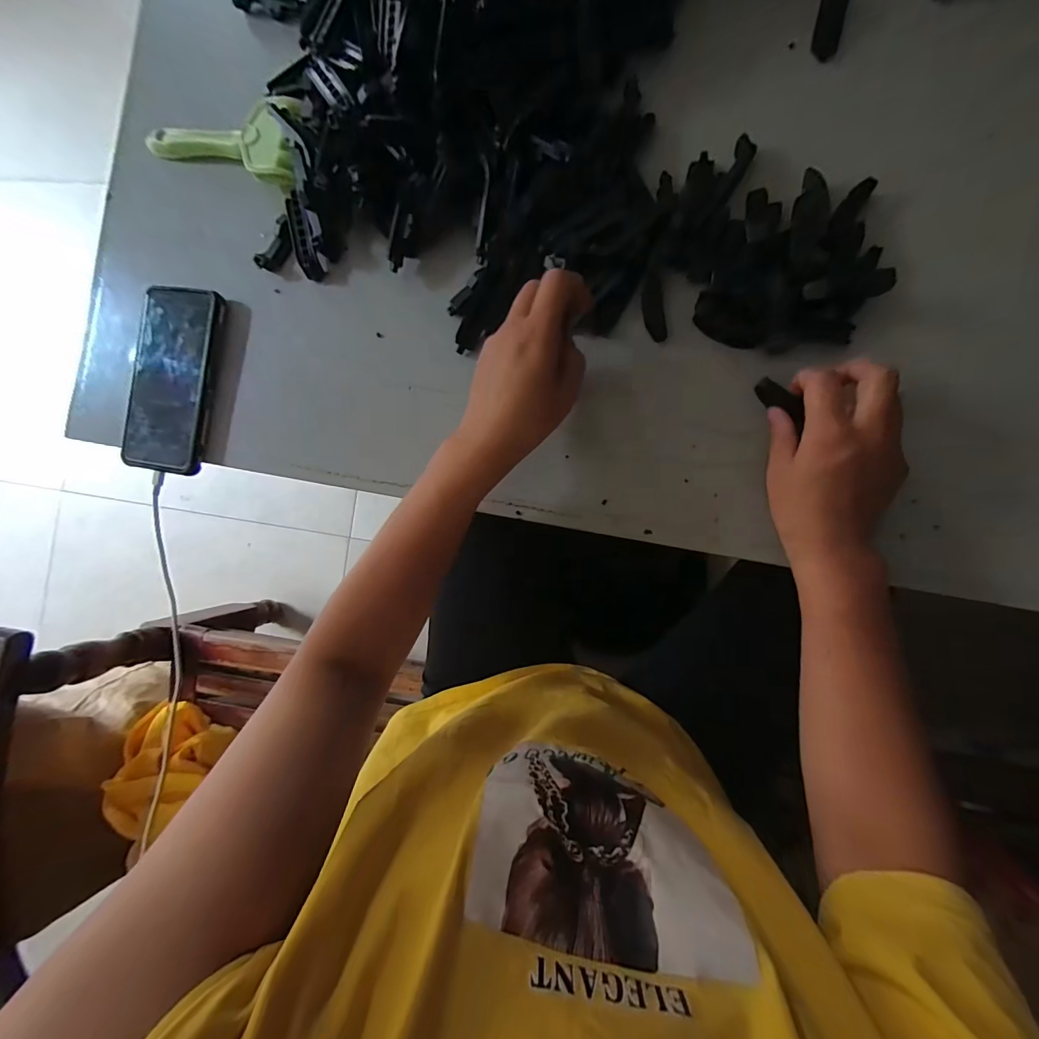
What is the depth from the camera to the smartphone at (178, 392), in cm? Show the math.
Edge pixels: (187, 288), (159, 472)
Physical size across the view ≈ 17.3 cm
Size in the image = √((187 − 159)² + (472 − 288)²) = 186 px
Focal length ≈ 440 px
Distance from the camera = focal length × physical size ÷ size in the image = 440 × 17.3 ÷ 186 = 40.9 cm
